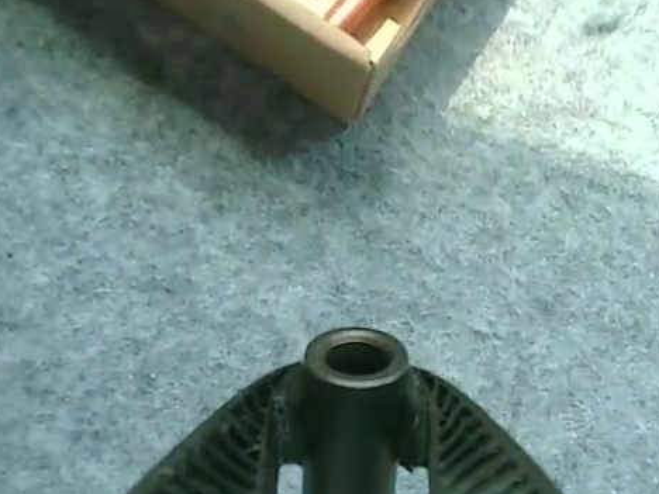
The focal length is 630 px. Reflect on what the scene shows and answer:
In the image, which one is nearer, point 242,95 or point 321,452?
point 321,452

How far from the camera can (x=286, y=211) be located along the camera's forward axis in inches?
7.58

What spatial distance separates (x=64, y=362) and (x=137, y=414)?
2.5cm

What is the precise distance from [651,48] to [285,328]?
0.488ft

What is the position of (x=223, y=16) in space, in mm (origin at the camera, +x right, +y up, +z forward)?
(-27, 60, 171)

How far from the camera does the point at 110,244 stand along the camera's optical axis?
190 mm

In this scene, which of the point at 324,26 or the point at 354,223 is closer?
the point at 324,26

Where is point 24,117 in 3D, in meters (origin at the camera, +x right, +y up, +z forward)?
(-0.086, 0.036, 0.190)

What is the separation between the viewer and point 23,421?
0.608ft

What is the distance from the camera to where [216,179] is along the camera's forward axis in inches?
7.56

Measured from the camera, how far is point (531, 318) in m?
0.20

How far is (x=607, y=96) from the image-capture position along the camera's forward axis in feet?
0.66

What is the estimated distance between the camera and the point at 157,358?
188mm

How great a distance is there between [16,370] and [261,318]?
0.07 meters

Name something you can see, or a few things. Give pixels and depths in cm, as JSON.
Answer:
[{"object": "black sleeve", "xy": [349, 434], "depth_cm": 10.7}]

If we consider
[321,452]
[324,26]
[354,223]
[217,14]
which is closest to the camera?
[321,452]

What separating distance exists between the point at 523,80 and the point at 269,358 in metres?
0.12

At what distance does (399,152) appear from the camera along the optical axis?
0.20 metres
